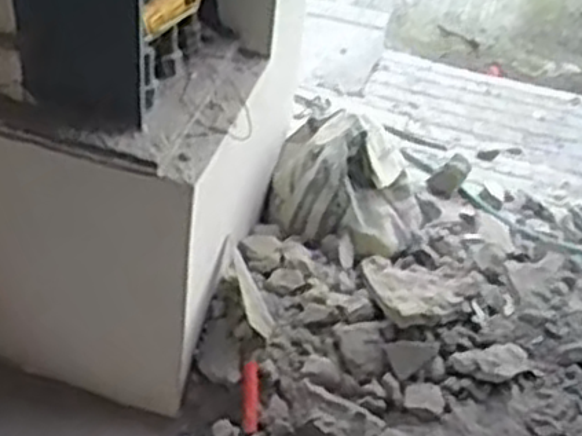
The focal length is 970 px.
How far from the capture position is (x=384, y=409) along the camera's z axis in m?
1.618

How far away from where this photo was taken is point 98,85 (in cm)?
135.8

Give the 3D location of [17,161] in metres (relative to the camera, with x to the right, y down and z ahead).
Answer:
(-0.423, -0.088, 1.459)

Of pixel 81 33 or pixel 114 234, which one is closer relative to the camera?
pixel 81 33

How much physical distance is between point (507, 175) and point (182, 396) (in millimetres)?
1102

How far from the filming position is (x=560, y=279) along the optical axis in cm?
165.7

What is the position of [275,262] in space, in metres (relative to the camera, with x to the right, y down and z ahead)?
(-0.029, 0.080, 1.773)

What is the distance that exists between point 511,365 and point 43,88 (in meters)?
0.837

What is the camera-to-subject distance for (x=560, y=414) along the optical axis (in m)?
1.518

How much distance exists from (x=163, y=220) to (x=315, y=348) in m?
0.391

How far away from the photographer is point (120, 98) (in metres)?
1.374

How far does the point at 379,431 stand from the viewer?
1575 millimetres

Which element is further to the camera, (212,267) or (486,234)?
(486,234)

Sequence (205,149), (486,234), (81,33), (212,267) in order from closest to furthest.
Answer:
(81,33) < (205,149) < (212,267) < (486,234)

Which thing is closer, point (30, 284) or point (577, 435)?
point (577, 435)

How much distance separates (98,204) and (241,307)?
341 mm

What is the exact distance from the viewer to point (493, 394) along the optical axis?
5.119ft

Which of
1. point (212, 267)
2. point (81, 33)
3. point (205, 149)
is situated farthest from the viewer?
point (212, 267)

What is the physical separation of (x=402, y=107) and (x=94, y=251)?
1.387 metres

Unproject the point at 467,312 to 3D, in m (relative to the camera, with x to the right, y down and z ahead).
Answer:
(0.281, 0.154, 1.618)

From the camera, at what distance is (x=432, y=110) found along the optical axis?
9.001 ft

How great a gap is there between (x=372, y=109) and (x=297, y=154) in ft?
2.933

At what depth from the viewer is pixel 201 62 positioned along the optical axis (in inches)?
61.18
